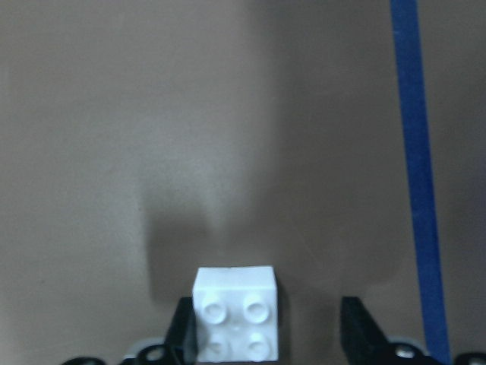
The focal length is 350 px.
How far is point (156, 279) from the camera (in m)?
0.155
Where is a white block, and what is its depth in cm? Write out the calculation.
Location: (233, 298)
Edge pixels: (196, 315), (277, 313)
Apparent size = sqrt((277 - 196)^2 + (315 - 313)^2) = 81 px
Real size: about 3.2 cm
Depth = focal length * real size / apparent size = 350 * 3.2 / 81 = 13.8 cm
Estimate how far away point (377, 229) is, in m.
0.150
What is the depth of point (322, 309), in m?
0.157
